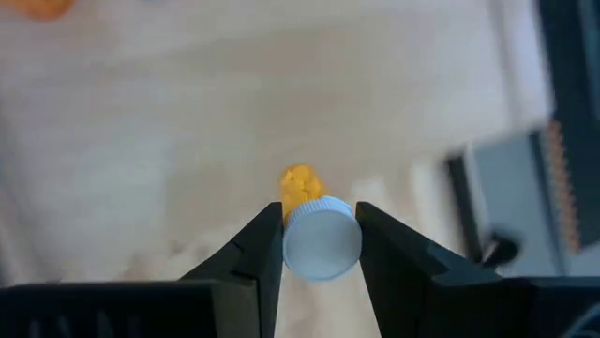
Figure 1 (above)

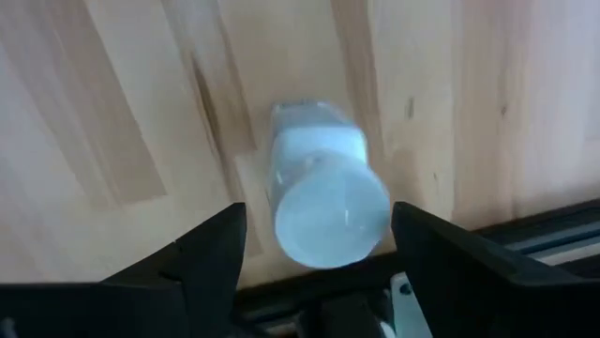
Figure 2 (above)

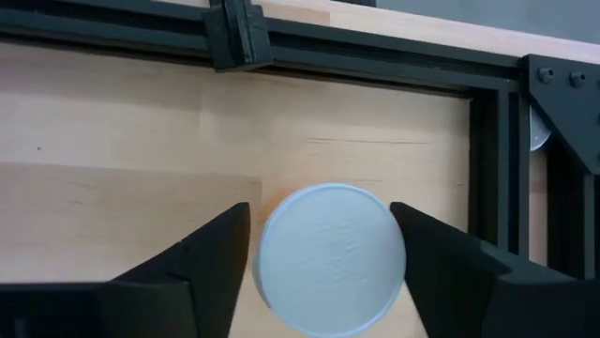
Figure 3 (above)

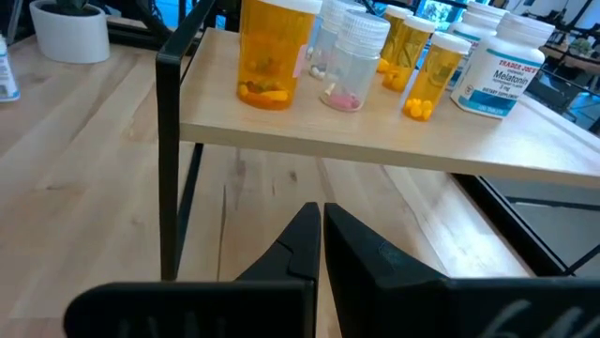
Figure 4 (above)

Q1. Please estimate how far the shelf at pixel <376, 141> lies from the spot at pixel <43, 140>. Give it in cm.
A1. 36.0 centimetres.

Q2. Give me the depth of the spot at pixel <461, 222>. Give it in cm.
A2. 38.9 centimetres.

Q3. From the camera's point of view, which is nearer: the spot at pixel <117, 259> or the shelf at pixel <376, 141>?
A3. The shelf at pixel <376, 141>.

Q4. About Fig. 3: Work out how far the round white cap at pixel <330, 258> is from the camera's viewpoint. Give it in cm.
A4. 9.2 centimetres.

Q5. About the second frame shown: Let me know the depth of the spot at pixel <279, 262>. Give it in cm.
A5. 20.4 centimetres.

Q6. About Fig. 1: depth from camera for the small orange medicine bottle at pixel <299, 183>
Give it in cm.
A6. 12.1 centimetres.

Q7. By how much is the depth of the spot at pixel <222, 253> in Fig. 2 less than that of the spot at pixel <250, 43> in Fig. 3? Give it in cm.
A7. 5.4 centimetres.

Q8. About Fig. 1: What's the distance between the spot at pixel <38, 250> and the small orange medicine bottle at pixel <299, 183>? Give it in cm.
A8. 17.6 centimetres.

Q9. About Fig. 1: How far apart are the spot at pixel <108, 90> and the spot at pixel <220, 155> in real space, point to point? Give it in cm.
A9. 7.8 centimetres.

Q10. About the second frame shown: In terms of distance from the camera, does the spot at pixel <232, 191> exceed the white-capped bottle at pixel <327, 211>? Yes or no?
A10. Yes.

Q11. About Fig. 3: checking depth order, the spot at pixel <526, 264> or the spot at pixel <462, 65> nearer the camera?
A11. The spot at pixel <526, 264>.

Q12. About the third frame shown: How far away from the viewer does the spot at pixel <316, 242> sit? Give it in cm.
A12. 9.1 centimetres.

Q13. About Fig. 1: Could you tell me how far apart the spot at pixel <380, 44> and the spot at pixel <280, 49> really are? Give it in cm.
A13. 7.5 centimetres.

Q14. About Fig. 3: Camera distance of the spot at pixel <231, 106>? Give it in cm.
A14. 15.7 centimetres.

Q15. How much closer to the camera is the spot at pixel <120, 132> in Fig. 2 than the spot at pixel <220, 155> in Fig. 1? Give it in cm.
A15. 4.3 centimetres.

